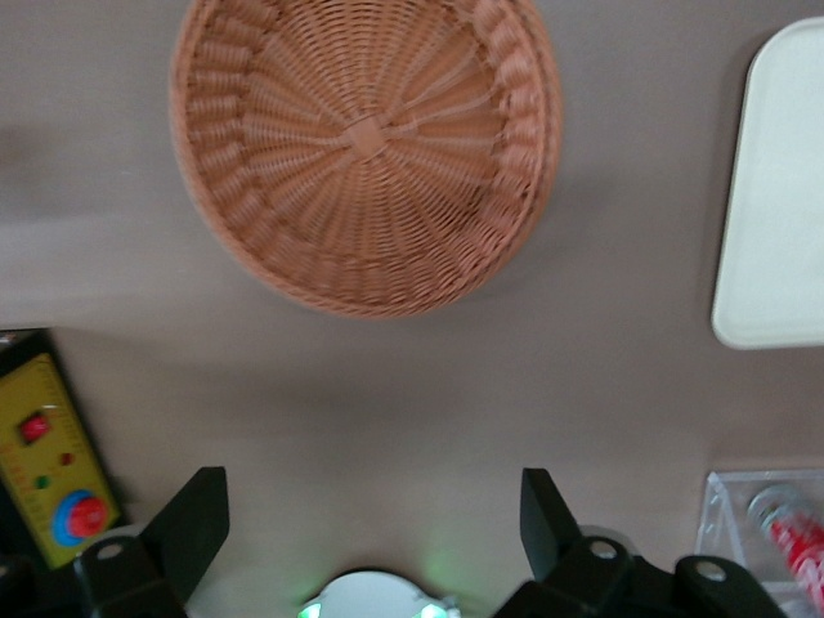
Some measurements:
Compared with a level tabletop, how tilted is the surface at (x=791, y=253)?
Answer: 1 degree
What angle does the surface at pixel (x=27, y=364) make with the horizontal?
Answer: 88 degrees
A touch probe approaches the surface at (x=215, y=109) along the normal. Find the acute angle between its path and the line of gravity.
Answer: 59 degrees
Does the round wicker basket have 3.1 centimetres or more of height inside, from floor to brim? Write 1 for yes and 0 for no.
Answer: 1
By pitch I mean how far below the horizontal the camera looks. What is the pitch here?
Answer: 66 degrees
